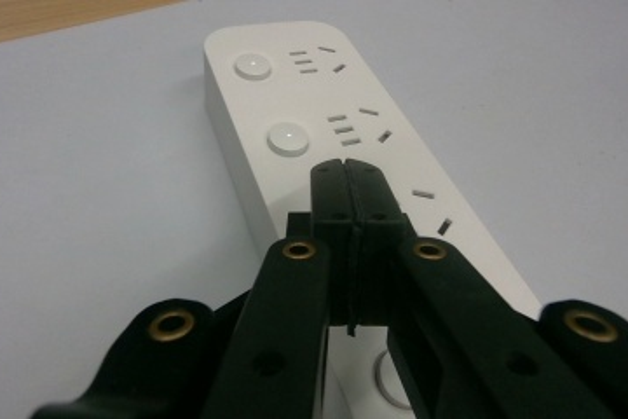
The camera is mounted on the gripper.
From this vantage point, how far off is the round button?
Close to 13.7 centimetres.
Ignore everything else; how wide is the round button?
1.4 centimetres or so.
